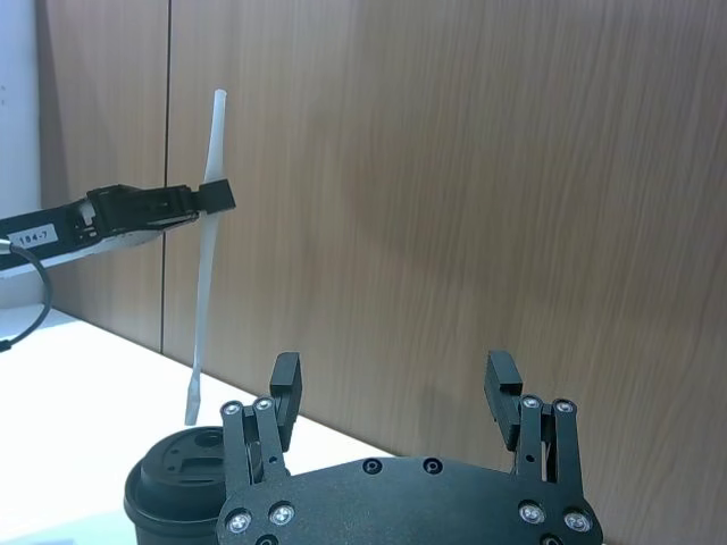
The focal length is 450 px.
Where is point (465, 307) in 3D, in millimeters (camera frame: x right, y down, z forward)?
(96, 32, 412)

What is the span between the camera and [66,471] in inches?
16.67

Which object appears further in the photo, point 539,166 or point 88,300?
point 88,300

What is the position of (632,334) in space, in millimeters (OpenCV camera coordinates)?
(208, 47, 340)

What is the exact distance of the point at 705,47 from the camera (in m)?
0.295

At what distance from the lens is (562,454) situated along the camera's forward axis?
13.1 cm

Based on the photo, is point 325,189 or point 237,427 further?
point 325,189

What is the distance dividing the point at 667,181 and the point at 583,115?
3.03 inches

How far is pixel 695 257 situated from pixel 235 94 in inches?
19.37

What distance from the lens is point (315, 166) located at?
1.598 ft

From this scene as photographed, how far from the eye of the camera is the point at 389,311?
0.458m

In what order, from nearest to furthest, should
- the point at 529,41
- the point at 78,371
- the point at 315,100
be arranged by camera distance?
the point at 529,41 < the point at 315,100 < the point at 78,371

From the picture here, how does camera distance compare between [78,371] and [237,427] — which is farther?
[78,371]

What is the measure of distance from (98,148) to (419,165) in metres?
0.574

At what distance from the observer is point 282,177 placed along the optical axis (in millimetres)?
514

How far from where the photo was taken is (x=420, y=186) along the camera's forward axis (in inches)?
16.60

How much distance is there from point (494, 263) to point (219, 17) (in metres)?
0.438

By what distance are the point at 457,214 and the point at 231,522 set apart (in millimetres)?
339

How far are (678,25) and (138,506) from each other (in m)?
0.458

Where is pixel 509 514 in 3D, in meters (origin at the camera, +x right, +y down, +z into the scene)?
(0.035, 0.058, 0.105)

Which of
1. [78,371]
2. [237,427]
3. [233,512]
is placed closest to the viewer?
[233,512]

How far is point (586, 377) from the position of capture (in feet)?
1.189

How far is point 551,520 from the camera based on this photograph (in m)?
0.104
